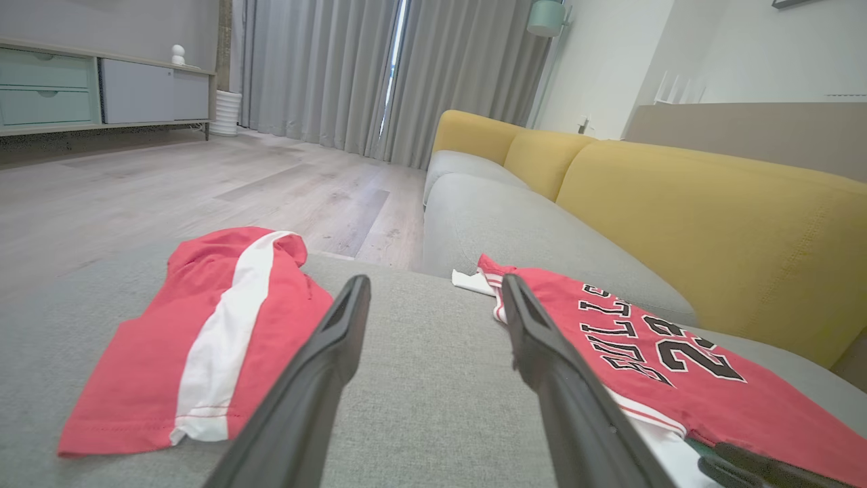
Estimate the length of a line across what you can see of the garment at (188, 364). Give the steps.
Actual size ≈ 20.8 cm
Opposite edges: (124, 453), (287, 231)
Apparent size = √((287 − 124)² + (453 − 231)²) = 275 px
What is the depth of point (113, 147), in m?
1.798
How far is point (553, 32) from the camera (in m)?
2.727
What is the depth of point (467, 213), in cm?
91.0
